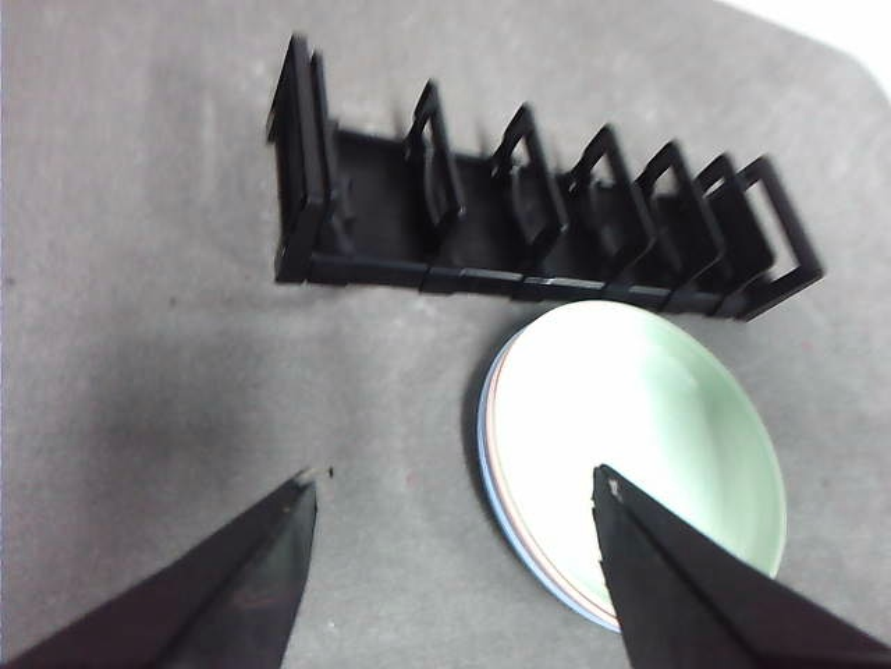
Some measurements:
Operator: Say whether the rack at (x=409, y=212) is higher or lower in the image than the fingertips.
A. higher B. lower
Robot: A. higher
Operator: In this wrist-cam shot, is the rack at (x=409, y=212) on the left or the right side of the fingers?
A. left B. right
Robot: A. left
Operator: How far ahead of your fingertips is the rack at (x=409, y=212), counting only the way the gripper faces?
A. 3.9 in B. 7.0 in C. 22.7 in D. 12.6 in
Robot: D. 12.6 in
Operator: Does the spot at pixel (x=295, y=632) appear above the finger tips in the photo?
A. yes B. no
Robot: B. no
